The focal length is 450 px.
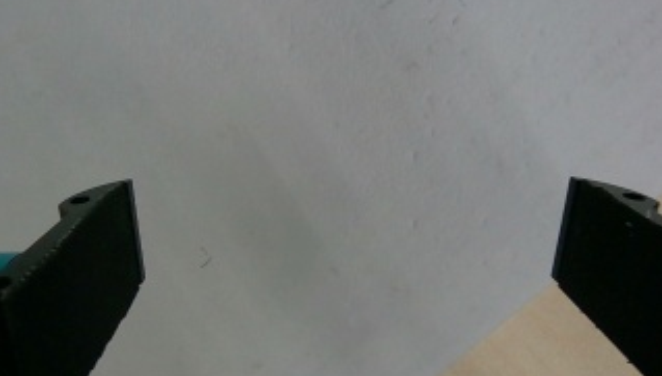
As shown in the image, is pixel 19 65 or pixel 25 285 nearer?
pixel 25 285

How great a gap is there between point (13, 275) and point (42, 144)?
12.6 cm

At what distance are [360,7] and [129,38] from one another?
9.2 cm

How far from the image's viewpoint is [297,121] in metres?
0.181

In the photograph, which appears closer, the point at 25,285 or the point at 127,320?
the point at 25,285

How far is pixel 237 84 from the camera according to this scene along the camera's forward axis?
176mm

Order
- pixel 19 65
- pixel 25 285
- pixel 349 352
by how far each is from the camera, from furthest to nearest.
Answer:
pixel 349 352
pixel 19 65
pixel 25 285

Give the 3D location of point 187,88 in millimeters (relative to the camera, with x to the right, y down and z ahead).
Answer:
(-56, -39, 172)

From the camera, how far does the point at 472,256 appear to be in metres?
0.200

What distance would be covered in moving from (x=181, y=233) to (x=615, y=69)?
0.199 metres

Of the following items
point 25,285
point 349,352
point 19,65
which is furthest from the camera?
point 349,352

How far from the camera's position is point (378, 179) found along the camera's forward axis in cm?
19.0

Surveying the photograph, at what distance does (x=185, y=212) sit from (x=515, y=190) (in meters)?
0.140

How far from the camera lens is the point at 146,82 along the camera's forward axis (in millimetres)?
169

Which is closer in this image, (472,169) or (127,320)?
(127,320)

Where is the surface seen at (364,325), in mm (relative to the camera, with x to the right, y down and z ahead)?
(14, 58, 194)

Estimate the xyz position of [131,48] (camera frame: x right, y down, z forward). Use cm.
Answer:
(-7.7, -5.4, 16.7)

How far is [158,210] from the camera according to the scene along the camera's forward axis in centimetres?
17.5

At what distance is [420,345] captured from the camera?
0.200m

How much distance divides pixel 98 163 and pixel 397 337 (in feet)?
0.466

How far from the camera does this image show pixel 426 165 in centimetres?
19.3

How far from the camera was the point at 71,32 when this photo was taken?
16.3cm

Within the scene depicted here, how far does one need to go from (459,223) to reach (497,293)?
3.6 centimetres
